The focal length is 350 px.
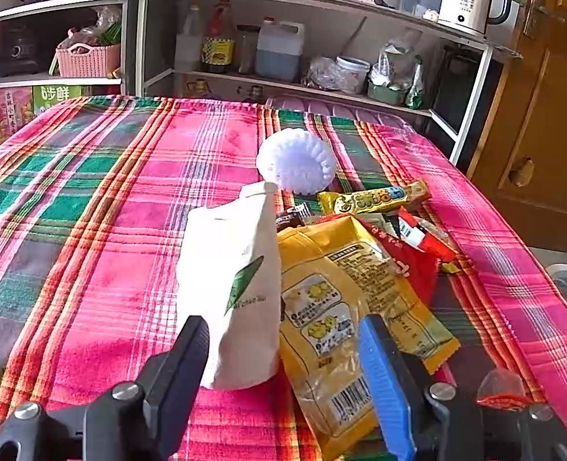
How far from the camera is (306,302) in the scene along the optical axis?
0.531 feet

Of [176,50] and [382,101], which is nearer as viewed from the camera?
[176,50]

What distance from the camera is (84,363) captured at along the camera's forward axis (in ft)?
0.486

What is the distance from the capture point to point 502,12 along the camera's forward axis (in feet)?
2.345

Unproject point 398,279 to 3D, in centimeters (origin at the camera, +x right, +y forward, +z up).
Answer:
(6.9, 20.2, -2.9)

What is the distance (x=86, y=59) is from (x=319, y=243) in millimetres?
1011

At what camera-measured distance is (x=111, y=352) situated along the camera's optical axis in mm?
157

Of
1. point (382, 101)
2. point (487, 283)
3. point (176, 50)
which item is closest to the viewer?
point (487, 283)

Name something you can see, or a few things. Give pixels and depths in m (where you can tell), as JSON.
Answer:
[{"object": "plaid-covered table", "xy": [1, 273], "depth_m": 0.178}, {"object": "white foam net", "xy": [295, 160]}, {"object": "large yellow snack packet", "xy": [332, 324], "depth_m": 0.156}, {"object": "white paper bag", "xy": [234, 290], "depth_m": 0.121}, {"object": "yellow candy wrapper", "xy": [376, 198], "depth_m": 0.286}]

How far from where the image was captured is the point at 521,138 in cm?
100.7

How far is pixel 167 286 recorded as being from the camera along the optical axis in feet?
0.664

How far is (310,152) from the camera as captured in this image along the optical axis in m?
0.293

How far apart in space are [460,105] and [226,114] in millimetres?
967

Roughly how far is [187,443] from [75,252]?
15.0 centimetres

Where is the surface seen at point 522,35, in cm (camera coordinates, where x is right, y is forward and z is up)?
(75.8, 79.3, 61.8)

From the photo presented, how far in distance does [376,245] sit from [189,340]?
5.52 inches

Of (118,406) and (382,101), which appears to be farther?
(382,101)

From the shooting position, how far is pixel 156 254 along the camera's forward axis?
223 mm
